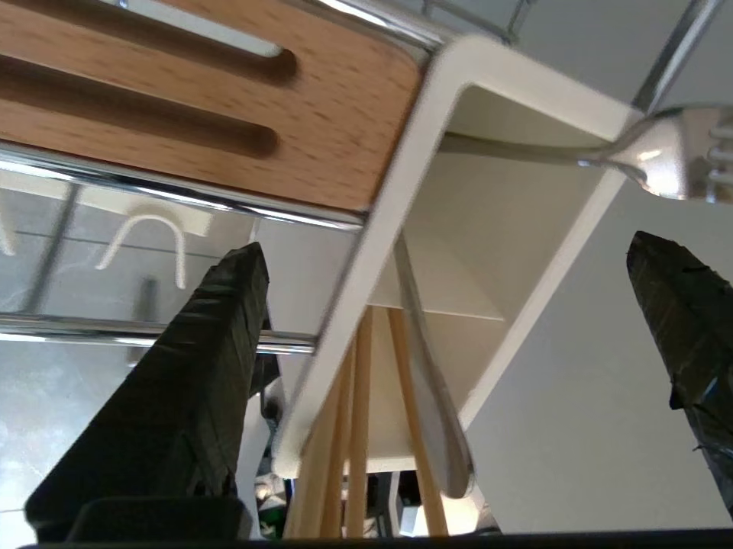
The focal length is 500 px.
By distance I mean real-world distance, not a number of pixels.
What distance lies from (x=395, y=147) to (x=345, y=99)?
17 millimetres

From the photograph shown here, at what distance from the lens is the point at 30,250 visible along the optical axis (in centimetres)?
66.1

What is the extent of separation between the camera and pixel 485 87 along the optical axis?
124 mm

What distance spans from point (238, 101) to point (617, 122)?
0.105 metres

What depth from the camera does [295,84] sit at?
0.116 metres

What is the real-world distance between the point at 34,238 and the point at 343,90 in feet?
2.219

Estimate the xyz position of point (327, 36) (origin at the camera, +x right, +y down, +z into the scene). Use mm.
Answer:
(-9, -53, 111)

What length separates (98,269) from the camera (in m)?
0.703

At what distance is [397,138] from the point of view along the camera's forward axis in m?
0.126

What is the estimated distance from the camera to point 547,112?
13.1 centimetres

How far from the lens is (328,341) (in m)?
0.164

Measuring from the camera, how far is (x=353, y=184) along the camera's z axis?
0.131m

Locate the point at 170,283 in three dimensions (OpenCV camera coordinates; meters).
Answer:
(-0.289, 0.013, 0.755)

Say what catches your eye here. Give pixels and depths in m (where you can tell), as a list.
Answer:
- white utensil caddy [527,99]: 0.127 m
- fork [719,152]
